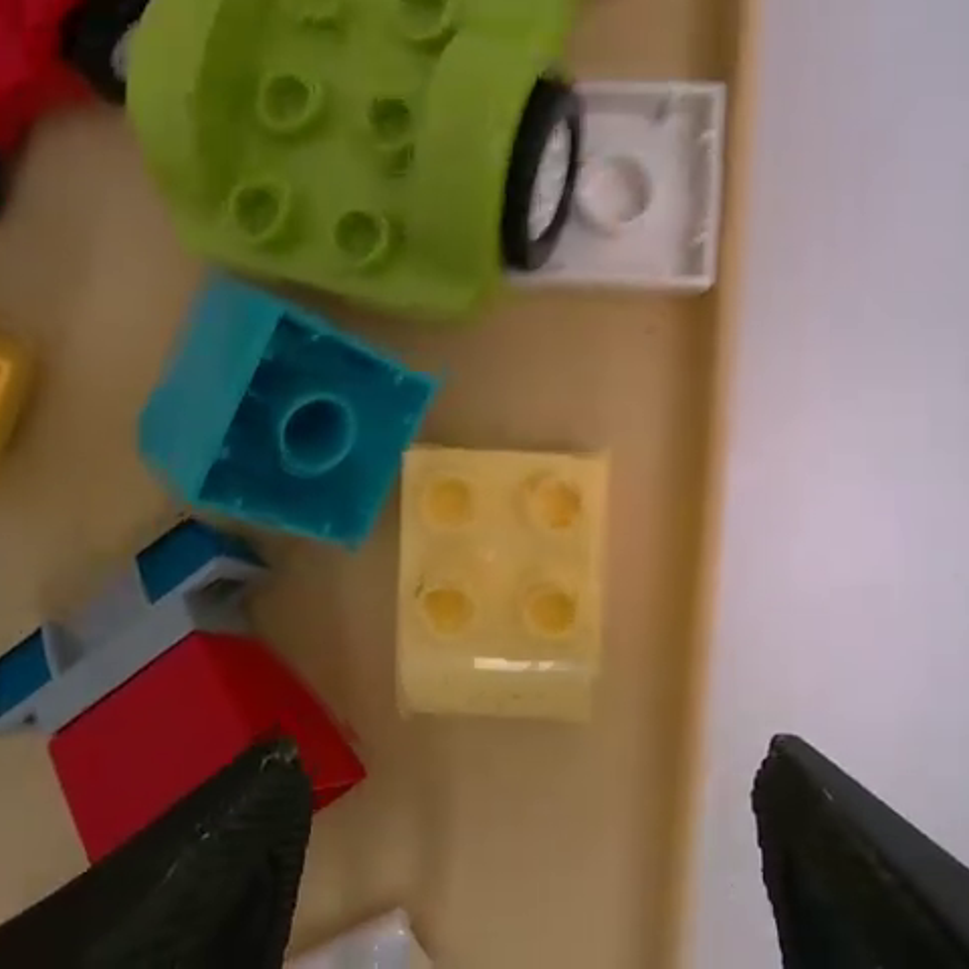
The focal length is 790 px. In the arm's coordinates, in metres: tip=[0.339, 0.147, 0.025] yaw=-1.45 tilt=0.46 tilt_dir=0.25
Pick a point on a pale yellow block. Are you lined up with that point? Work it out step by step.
Pale yellow block: at (499, 525)
Going straight down, the gripper lands at: (541, 700)
Gap right in the image ≈ -0.006 m
Gap up in the image ≈ 0.029 m
Image right, in the arm's axes = (cos(yaw), sin(yaw)) = (cos(-1.45), sin(-1.45)) = (0.121, -0.993)
Image up, in the arm's axes = (-sin(yaw), cos(yaw)) = (0.993, 0.121)
Move = gap right · image right + gap up · image up = -0.006 · (0.121, -0.993) + 0.029 · (0.993, 0.121) = (0.028, 0.009) m
Target = tip + move = (0.339, 0.147) + (0.028, 0.009) = (0.367, 0.156) m
Distance to move = √(0.028² + 0.009²) = 0.029 m
Lined up (within 0.02 m)? 0.029 ≥ 0.02, so no
